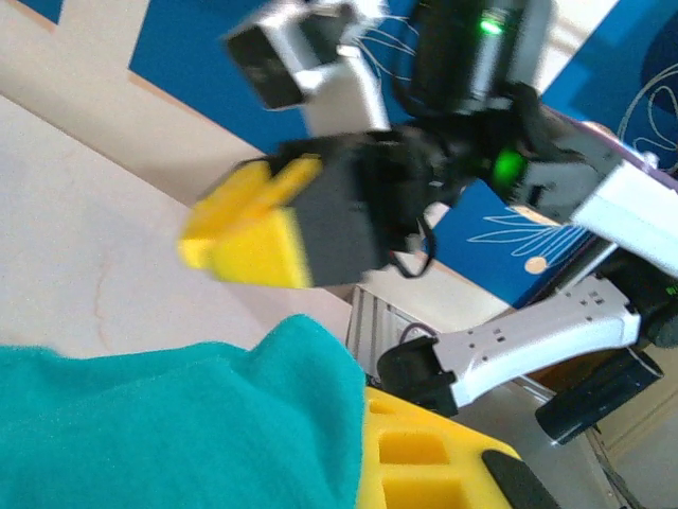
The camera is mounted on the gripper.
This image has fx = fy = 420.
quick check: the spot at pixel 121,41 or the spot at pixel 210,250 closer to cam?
The spot at pixel 210,250
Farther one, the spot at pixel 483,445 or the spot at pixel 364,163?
The spot at pixel 364,163
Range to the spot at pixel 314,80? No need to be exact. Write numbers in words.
Twenty centimetres
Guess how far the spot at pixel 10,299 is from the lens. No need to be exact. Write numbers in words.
Thirty-nine centimetres
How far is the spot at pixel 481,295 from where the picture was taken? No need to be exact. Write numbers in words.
Seventy-five centimetres
